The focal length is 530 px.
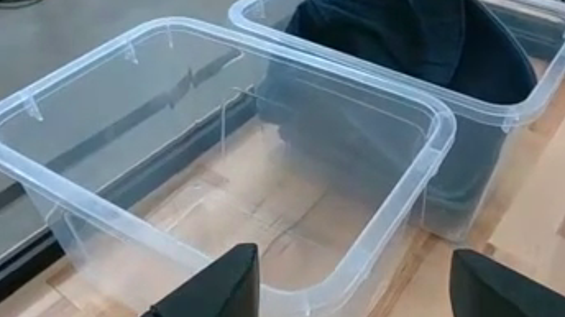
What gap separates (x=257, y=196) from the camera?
482 mm

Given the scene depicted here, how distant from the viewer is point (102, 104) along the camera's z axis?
402mm

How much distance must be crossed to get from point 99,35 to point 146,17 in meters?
0.254

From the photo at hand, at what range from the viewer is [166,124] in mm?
472

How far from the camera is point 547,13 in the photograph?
1.420 ft

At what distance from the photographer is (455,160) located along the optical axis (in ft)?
1.235

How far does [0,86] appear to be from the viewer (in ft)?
7.198

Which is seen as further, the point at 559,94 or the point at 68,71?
the point at 559,94

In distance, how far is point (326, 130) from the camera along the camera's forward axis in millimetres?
440

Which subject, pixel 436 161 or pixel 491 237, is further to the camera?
pixel 491 237

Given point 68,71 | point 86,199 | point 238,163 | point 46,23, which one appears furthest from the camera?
point 46,23

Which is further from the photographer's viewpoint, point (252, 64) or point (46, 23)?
point (46, 23)

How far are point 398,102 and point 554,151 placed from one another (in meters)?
0.261

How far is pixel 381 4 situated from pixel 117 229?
30.1 cm

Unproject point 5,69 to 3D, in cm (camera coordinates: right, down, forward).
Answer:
(-114.5, -36.6, 228.1)

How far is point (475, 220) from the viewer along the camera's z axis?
1.492 feet

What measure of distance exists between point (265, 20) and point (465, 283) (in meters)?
0.395

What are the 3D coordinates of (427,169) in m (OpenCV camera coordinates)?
(0.080, 0.006, 0.288)

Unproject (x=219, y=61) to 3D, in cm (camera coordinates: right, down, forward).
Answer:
(-5.0, -7.8, 43.7)

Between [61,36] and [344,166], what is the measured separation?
2339 mm

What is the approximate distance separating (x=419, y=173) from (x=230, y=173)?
0.820 feet

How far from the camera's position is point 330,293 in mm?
230

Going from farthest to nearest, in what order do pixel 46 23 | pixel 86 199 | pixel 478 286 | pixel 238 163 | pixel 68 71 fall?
pixel 46 23
pixel 238 163
pixel 68 71
pixel 86 199
pixel 478 286
